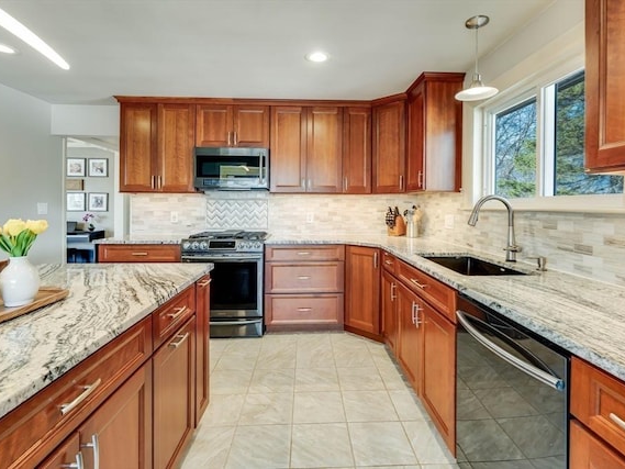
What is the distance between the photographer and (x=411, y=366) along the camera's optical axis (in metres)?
2.10

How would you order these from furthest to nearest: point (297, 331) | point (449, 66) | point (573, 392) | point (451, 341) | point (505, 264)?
1. point (297, 331)
2. point (449, 66)
3. point (505, 264)
4. point (451, 341)
5. point (573, 392)

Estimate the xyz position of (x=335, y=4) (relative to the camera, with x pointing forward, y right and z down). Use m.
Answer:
(1.87, 0.13, -1.25)

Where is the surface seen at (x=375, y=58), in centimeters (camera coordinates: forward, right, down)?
(251, 46, -129)

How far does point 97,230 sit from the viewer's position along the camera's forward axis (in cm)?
720

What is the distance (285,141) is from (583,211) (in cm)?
255

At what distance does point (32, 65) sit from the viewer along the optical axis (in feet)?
9.04

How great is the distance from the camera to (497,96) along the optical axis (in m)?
2.33

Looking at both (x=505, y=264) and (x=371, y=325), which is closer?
(x=505, y=264)

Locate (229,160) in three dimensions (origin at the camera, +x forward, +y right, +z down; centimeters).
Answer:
(334, -80, -71)

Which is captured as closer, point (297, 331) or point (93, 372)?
point (93, 372)

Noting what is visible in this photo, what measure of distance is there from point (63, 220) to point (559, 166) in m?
4.73

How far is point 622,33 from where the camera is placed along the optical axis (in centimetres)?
97

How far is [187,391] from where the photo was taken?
60.9 inches

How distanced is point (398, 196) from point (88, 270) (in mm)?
2935

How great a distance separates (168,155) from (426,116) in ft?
7.96

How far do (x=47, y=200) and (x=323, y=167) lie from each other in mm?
3029

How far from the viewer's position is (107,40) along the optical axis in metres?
2.30

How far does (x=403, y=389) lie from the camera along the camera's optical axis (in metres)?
2.19

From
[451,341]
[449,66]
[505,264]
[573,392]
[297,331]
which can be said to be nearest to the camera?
[573,392]

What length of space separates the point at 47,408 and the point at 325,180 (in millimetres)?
2998

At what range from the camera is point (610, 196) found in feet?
4.85
